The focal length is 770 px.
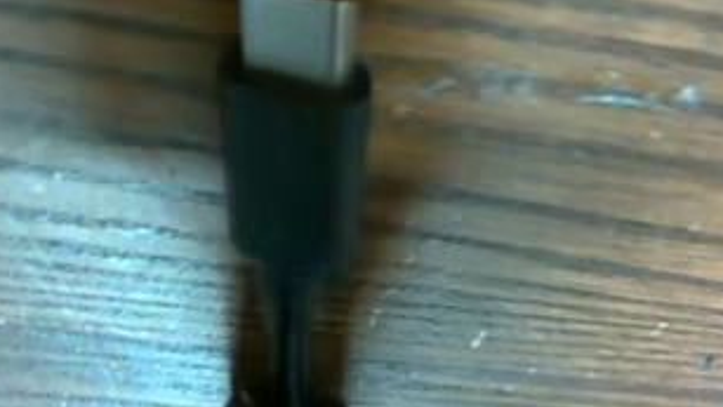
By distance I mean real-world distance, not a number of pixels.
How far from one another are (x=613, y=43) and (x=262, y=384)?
0.186 ft

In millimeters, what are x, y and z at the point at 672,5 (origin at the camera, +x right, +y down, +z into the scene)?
(25, -16, 62)

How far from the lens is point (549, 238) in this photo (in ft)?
0.263

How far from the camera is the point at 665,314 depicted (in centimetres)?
9.0

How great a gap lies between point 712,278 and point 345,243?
0.042 meters

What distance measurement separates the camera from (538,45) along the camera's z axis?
64 millimetres

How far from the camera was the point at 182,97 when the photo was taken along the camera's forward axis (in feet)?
0.212

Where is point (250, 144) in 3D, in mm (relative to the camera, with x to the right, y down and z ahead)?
(-10, -5, 64)

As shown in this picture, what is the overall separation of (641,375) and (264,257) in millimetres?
52

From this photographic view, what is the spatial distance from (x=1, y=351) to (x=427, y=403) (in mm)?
52

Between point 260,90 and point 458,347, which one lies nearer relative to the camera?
point 260,90

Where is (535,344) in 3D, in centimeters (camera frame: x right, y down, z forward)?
(2.0, 1.6, 9.2)

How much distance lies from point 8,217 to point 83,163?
0.011 meters

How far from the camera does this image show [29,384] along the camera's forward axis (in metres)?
0.091

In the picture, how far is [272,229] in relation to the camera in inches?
2.79

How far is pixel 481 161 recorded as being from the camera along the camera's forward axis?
72mm

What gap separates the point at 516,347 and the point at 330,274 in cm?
2.9

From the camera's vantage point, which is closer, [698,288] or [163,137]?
[163,137]

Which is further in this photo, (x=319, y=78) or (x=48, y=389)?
(x=48, y=389)

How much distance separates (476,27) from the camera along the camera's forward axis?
62 millimetres

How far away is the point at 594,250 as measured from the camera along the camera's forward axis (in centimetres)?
8.2
